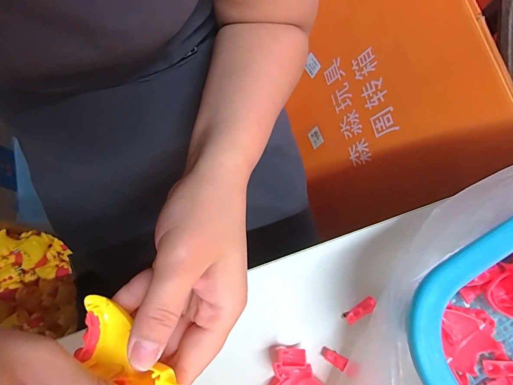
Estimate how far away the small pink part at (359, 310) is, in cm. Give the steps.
Edges: (346, 320), (375, 300)
True span ≈ 2.9 cm
Span in the image = √((375 − 346)² + (320 − 300)²) = 35 px
Focal length ≈ 300 px
Distance = focal length × true span ÷ span in the image = 300 × 2.9 ÷ 35 = 24.9 cm
